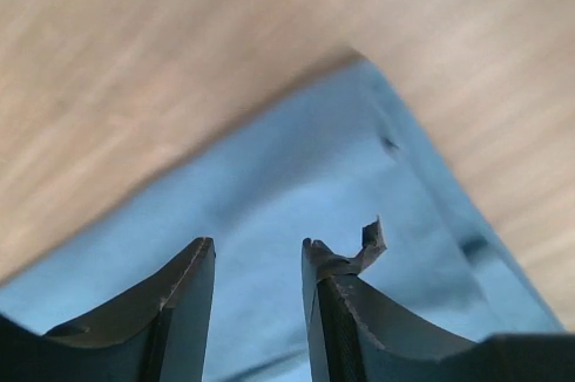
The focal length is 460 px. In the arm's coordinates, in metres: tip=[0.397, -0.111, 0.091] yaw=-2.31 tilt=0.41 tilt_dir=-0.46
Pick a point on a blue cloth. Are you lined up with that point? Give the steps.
Blue cloth: pixel (339, 157)
Spot straight below the gripper: (278, 158)
Error right in the picture ≈ 0.028 m
Error up in the picture ≈ 0.003 m
Picture right, in the arm's axes = (cos(yaw), sin(yaw)) = (cos(-2.31), sin(-2.31)) = (-0.674, -0.739)
Picture up, in the arm's axes = (-sin(yaw), cos(yaw)) = (0.739, -0.674)
Move = error right × picture right + error up × picture up = 0.028 × (-0.674, -0.739) + 0.003 × (0.739, -0.674) = (-0.017, -0.023) m
Goal = tip + move = (0.397, -0.111) + (-0.017, -0.023) = (0.380, -0.134) m
Length of the move = √((-0.017)² + (-0.023)²) = 0.029 m
Lined up (within 0.02 m)? 0.029 ≥ 0.02, so no
